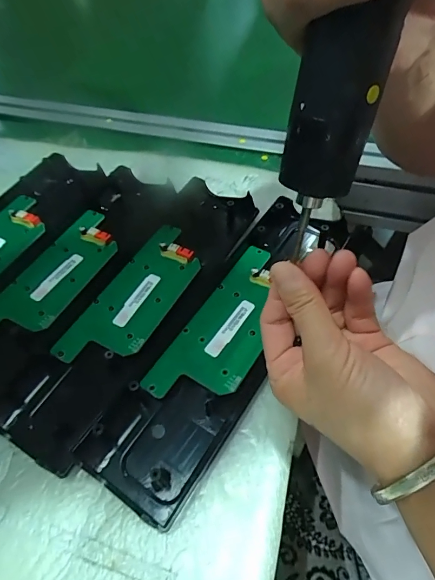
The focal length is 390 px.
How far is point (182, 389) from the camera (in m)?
0.260
